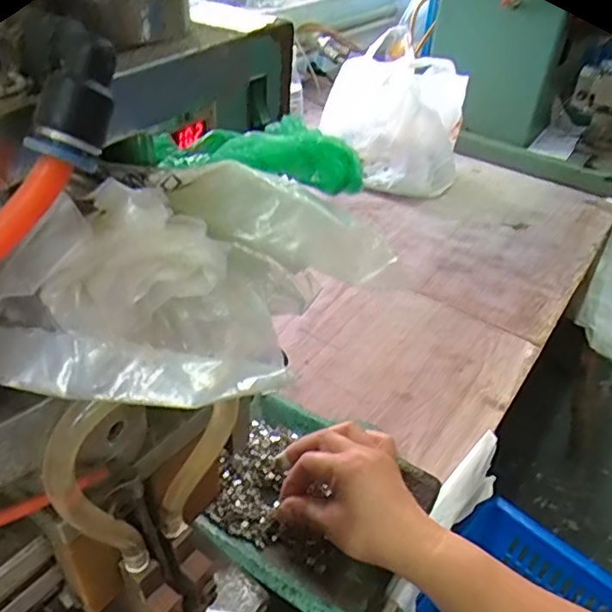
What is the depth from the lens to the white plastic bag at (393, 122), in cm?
94.2
